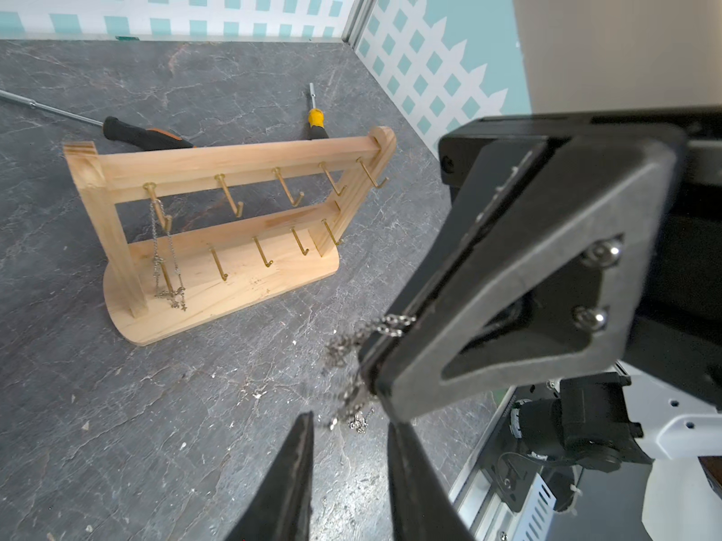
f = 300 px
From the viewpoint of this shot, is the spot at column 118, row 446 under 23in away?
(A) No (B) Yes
B
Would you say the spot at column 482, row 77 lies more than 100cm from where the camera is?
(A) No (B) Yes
A
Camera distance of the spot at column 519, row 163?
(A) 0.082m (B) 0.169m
A
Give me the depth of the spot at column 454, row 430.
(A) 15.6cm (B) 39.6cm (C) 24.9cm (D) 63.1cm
B
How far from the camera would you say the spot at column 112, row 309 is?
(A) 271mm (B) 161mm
A
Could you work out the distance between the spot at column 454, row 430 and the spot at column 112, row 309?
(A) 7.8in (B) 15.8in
B
